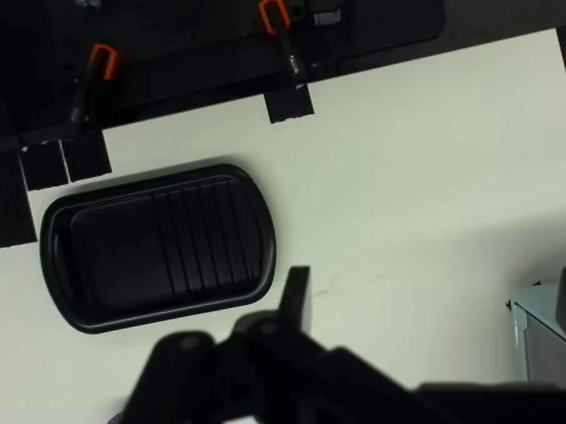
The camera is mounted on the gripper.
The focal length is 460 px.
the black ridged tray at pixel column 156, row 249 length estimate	25.8 centimeters
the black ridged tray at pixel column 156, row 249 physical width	15.6 centimeters
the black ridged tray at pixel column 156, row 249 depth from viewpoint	51.9 centimeters
